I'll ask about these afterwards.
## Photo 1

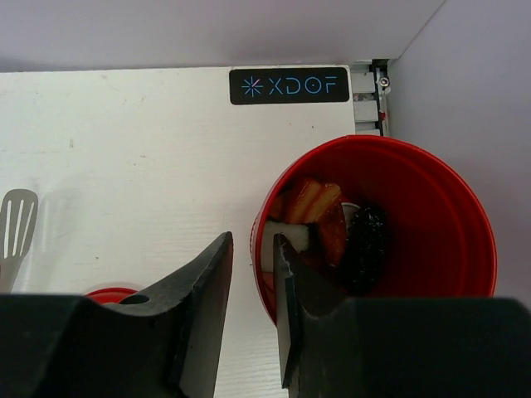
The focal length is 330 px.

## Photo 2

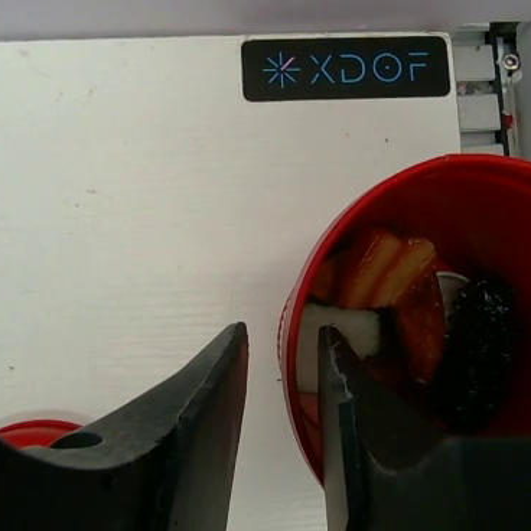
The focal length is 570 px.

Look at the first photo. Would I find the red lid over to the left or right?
Left.
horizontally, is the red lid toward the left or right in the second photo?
Left.
